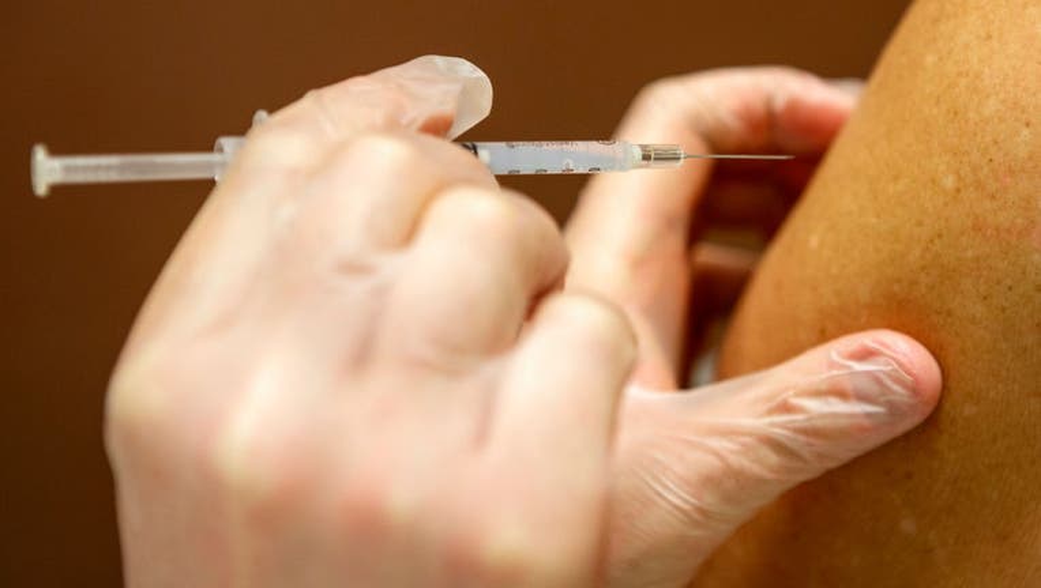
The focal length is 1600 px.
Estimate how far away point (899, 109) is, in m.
0.315
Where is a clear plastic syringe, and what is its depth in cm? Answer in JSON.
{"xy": [489, 153], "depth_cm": 30.3}
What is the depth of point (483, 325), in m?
0.252
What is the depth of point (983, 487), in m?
0.303
